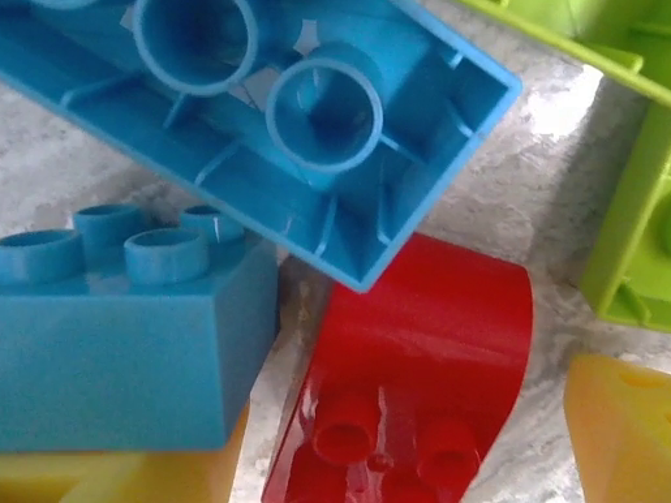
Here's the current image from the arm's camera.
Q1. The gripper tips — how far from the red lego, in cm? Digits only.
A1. 2.2

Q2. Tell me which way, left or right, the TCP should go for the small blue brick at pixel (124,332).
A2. left

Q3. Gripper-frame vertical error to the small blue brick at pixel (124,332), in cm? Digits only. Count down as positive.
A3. -3.4

